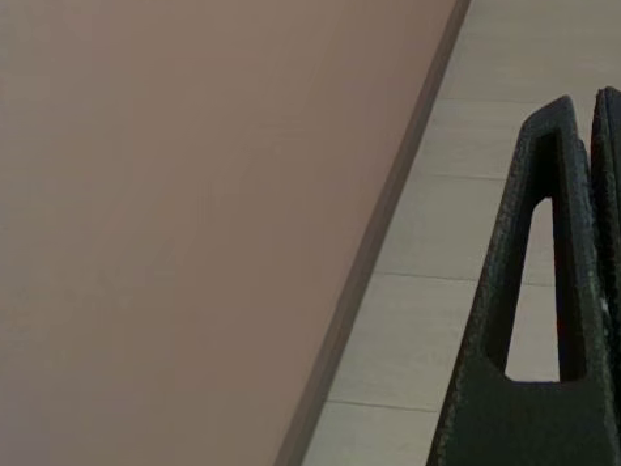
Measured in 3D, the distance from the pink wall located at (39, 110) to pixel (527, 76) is 40.5 inches.
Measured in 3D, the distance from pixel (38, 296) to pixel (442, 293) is 24.2 inches.
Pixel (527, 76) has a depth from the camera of 54.3 inches.
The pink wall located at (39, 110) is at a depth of 19.7 inches.
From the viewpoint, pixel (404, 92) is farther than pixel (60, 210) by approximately 26.9 inches.
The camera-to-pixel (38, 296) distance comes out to 20.4 inches.
